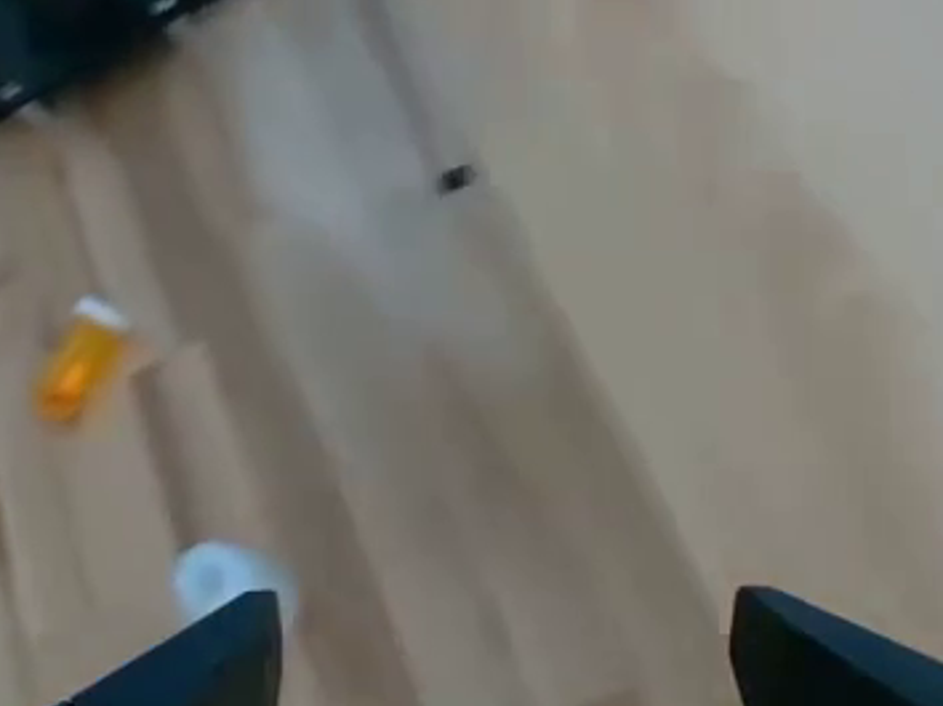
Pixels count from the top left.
[request] After turning this image 90 degrees to the right, is the white cap at pixel 222,568 in the bottom or top half?
A) bottom
B) top
[reply] B)
[request] Trimming one side off the image so that the orange bottle at pixel 86,358 is cut out, which side goes, the right or left?
A) left
B) right
[reply] A)
